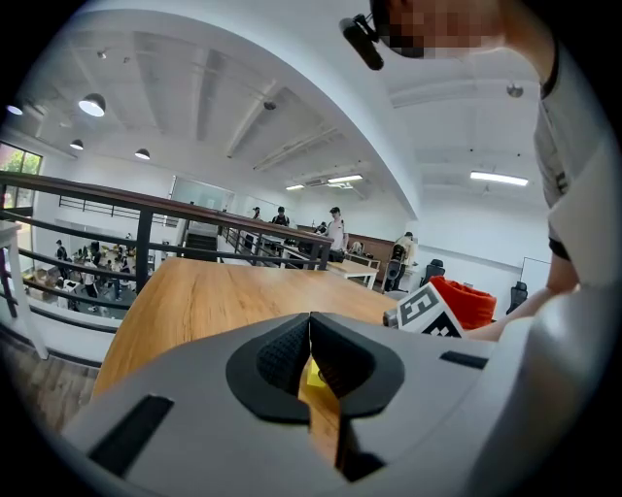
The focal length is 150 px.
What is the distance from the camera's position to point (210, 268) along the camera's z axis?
1.746 feet

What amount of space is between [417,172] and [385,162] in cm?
205.6

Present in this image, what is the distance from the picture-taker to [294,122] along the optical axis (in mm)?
2842

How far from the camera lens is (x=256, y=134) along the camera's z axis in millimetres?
3498

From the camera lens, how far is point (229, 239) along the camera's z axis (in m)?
4.155

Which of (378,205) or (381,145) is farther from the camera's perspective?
(378,205)

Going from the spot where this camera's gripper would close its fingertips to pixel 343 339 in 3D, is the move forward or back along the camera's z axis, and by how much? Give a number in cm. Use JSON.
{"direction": "back", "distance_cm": 3.8}

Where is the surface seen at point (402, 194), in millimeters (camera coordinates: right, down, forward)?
(1693, -877, 2283)

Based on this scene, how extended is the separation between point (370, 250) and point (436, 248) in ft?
6.335

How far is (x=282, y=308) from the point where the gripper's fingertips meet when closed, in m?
0.335

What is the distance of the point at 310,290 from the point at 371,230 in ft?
14.676

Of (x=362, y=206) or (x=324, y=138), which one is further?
(x=362, y=206)

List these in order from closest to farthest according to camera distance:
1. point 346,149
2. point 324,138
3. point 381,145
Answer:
point 381,145 → point 324,138 → point 346,149

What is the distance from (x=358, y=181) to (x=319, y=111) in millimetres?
4027

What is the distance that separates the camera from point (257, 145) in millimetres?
4081

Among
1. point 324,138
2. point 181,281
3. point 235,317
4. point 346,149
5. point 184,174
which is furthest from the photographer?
point 184,174

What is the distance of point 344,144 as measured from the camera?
3.091 metres

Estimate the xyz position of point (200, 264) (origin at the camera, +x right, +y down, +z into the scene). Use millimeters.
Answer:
(-451, 89, 533)

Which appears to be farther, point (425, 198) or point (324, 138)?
point (425, 198)

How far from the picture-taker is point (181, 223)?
330.2 centimetres

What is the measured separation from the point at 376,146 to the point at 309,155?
10.210ft

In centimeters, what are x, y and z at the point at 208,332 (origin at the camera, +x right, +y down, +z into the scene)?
(-19.2, 17.2, 22.4)

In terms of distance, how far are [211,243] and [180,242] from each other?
1.439 meters

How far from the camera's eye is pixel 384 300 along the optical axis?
0.665 meters

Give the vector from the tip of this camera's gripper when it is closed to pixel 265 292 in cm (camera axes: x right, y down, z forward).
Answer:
(-15.3, 11.6, 36.6)

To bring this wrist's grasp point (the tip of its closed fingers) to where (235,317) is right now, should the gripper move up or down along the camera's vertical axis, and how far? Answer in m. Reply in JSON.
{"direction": "down", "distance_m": 0.120}

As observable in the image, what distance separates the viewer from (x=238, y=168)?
4.999 meters
